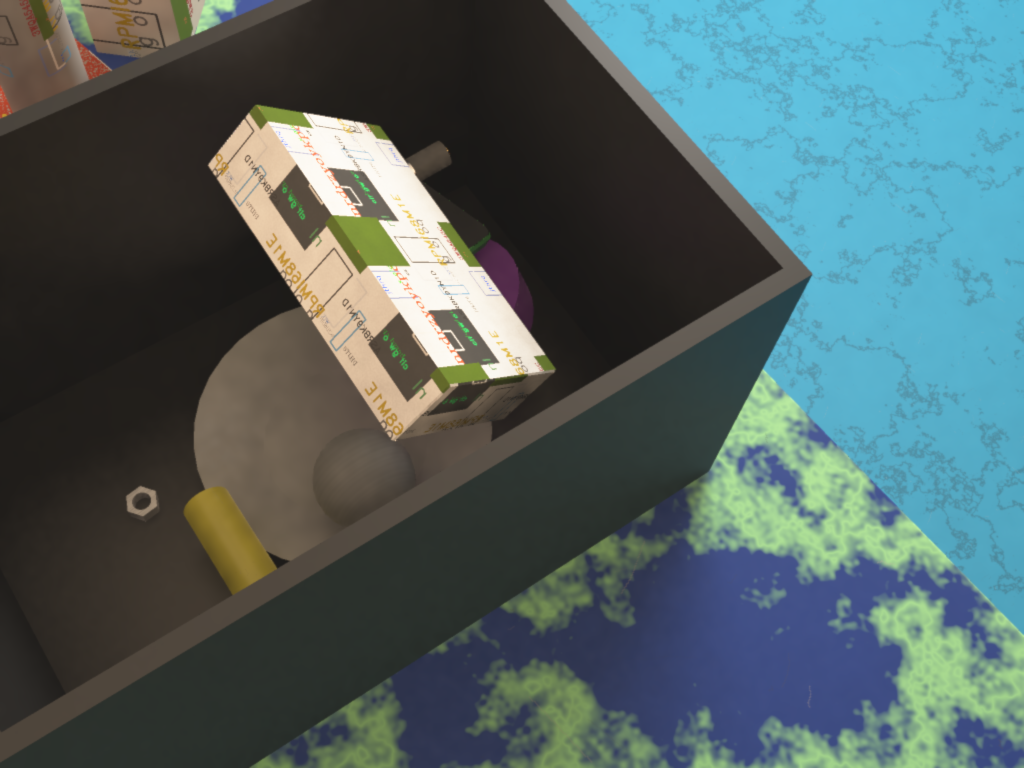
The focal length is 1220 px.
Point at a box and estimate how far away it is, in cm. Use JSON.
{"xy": [380, 272], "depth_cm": 53.0}
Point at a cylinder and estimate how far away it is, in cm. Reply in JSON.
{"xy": [228, 538], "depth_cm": 63.8}
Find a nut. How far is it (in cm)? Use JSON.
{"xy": [137, 497], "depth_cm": 69.5}
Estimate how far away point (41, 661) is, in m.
0.626
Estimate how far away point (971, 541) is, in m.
1.472
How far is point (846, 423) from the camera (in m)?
1.535
